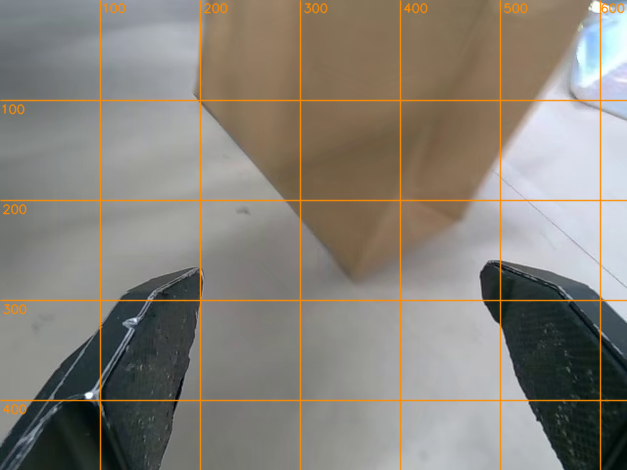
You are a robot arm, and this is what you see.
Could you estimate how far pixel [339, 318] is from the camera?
about 7.3 inches
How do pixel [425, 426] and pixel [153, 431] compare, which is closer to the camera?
pixel [153, 431]
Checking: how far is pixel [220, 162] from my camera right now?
about 9.6 inches
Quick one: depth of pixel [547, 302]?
about 3.0 inches
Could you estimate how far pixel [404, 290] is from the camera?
about 8.0 inches
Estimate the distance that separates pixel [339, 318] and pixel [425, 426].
about 2.3 inches
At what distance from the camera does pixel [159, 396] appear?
about 2.9 inches
